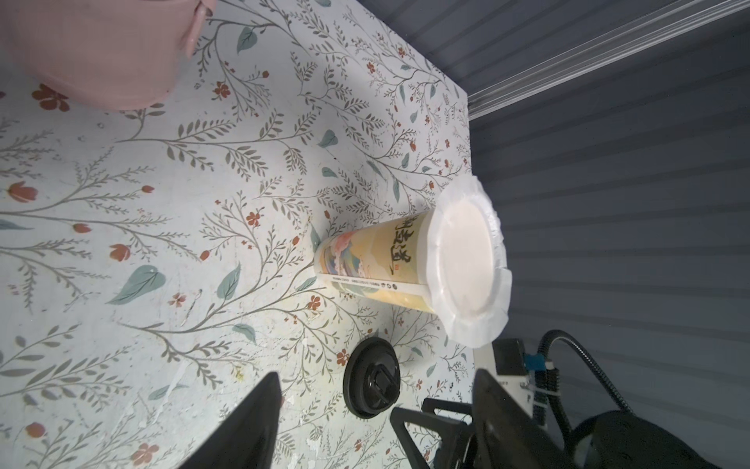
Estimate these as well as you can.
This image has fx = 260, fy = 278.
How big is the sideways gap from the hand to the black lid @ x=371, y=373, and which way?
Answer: 0.3 cm to the left
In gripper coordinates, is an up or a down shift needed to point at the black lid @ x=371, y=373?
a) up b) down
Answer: b
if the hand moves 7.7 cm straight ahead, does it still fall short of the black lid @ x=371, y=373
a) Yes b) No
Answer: a
